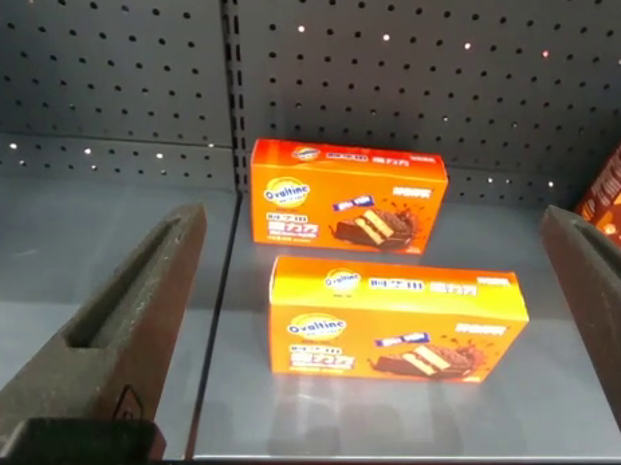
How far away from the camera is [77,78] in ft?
1.396

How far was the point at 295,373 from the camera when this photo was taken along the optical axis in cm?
36.5

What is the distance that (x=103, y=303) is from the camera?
0.087 m

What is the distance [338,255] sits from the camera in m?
0.454

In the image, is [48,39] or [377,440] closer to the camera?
[377,440]

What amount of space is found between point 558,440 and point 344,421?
17.2 cm

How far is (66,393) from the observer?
7.1cm

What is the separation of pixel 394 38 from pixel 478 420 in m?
0.332

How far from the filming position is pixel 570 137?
1.463 feet

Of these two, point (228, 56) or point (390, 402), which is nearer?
point (390, 402)

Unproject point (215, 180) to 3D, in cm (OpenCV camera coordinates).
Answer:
(-10.5, -5.8, 50.2)

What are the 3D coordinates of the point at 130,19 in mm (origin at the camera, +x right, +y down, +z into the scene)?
(-151, -181, 384)

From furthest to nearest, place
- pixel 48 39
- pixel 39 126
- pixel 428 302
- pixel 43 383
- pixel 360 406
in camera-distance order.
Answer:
pixel 39 126 > pixel 48 39 > pixel 360 406 > pixel 428 302 > pixel 43 383

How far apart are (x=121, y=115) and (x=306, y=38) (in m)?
0.201

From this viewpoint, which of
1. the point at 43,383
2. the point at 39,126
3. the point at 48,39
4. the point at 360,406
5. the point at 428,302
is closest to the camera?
the point at 43,383

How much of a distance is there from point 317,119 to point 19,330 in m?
0.322

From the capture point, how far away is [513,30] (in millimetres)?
374

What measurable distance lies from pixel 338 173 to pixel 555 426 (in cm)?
27.7

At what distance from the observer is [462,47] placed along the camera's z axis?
1.272ft

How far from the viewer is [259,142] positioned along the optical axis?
41.3 centimetres

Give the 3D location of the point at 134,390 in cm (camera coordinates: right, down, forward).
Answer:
(-3.2, 2.9, 8.3)

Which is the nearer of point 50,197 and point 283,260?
point 283,260

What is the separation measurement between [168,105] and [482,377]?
38.0 cm
